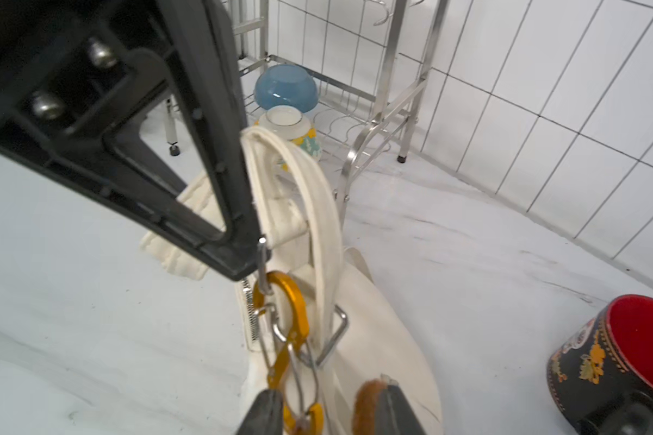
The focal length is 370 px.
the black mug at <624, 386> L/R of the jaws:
right
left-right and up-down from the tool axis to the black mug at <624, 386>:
25.6 cm to the right / 19.1 cm down
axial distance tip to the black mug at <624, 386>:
15.5 cm
